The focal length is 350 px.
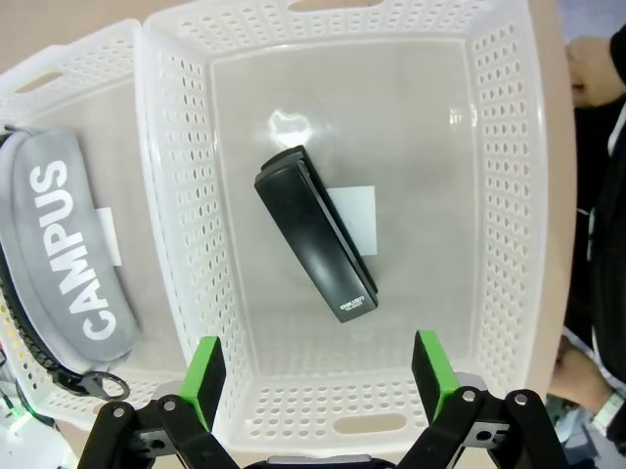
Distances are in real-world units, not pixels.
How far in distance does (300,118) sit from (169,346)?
220mm

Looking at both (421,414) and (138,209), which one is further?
(138,209)

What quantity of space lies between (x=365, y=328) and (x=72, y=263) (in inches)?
9.34

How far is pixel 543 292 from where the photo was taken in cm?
25.5

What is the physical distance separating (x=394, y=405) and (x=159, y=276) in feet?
0.694

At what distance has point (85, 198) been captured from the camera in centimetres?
24.8

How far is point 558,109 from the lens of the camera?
0.715 ft

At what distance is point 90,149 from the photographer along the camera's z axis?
24.7 cm

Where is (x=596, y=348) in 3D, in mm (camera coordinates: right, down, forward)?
(342, 130, 317)

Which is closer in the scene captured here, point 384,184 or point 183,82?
point 183,82

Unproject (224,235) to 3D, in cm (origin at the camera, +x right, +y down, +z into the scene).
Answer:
(-6.5, -0.4, 25.5)

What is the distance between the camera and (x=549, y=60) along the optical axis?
0.208m

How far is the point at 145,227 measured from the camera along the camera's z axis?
0.262 metres

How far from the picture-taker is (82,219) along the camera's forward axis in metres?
0.246

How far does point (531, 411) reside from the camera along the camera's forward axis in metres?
0.081

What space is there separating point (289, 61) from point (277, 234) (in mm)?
125

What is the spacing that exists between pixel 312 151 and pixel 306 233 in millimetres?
66

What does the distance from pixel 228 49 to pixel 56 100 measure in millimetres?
158

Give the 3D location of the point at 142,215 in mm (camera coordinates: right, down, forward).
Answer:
(-135, -20, 259)

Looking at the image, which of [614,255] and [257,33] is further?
[614,255]

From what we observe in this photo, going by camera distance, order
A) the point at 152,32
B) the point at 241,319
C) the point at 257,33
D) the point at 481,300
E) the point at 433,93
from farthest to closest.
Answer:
the point at 241,319
the point at 481,300
the point at 433,93
the point at 257,33
the point at 152,32

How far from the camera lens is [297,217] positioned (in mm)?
203

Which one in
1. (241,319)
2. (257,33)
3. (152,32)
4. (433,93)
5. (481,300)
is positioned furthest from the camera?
(241,319)
